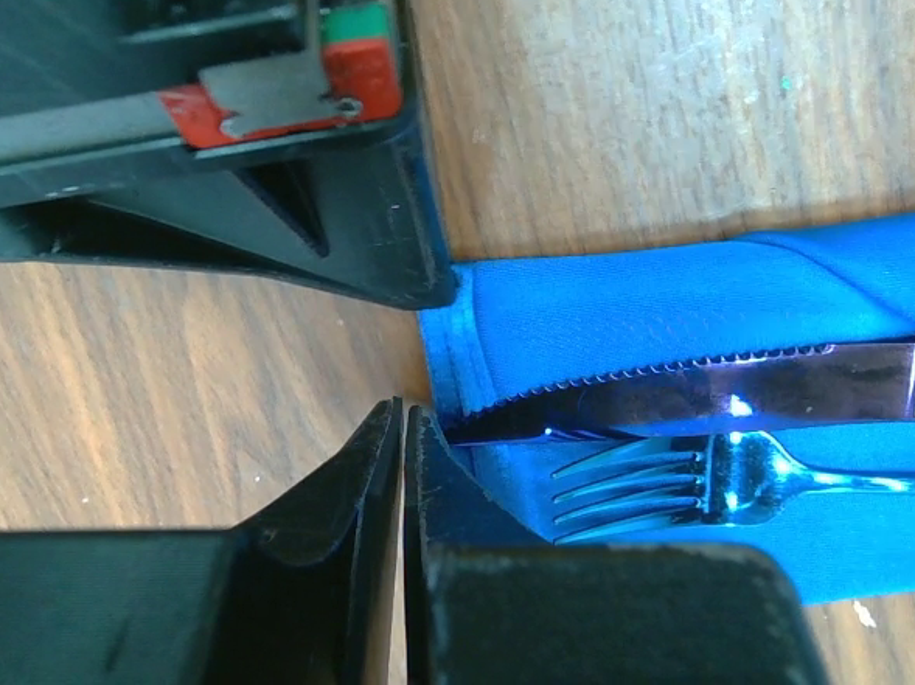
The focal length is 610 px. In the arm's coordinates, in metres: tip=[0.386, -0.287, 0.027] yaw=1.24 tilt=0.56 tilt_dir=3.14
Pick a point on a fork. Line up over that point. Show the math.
Fork: at (737, 476)
Going straight down, the gripper lands at: (413, 400)
Gap right in the image ≈ 0.078 m
Gap up in the image ≈ -0.008 m
Image right, in the arm's axes = (cos(yaw), sin(yaw)) = (cos(1.24), sin(1.24)) = (0.325, 0.946)
Image up, in the arm's axes = (-sin(yaw), cos(yaw)) = (-0.946, 0.325)
Move = gap right × image right + gap up × image up = 0.078 × (0.325, 0.946) + (-0.008) × (-0.946, 0.325) = (0.033, 0.071) m
Goal = tip + move = (0.386, -0.287) + (0.033, 0.071) = (0.419, -0.216) m
Length of the move = √(0.033² + 0.071²) = 0.078 m
Lined up before the move (within 0.02 m)? 0.078 ≥ 0.02, so no
